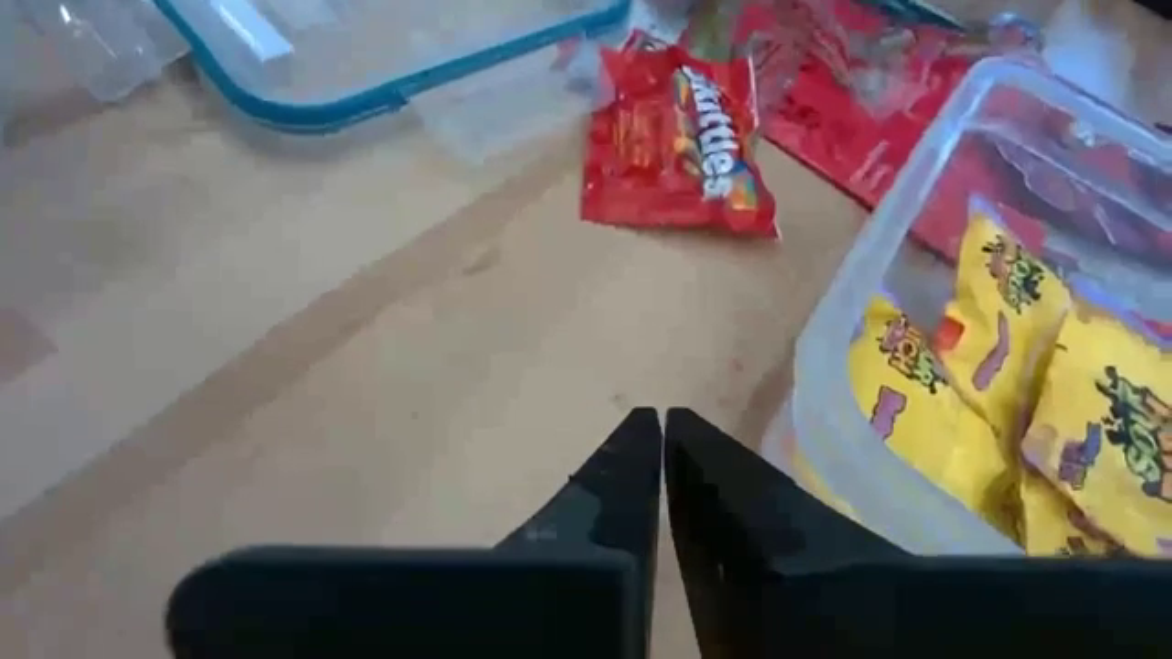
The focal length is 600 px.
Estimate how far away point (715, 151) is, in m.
0.22
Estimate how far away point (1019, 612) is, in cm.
3.4
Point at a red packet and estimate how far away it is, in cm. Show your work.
Pixel: (669, 172)
Endpoints: (589, 131), (752, 143)
Apparent span = √((752 - 589)² + (143 - 131)²) = 163 px
Physical span ≈ 6.2 cm
Distance from the camera = focal length · physical span / apparent span = 600 · 6.2 / 163 = 22.8 cm
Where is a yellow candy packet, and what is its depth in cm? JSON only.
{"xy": [1008, 308], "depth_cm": 18.3}
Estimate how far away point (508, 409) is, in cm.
16.8
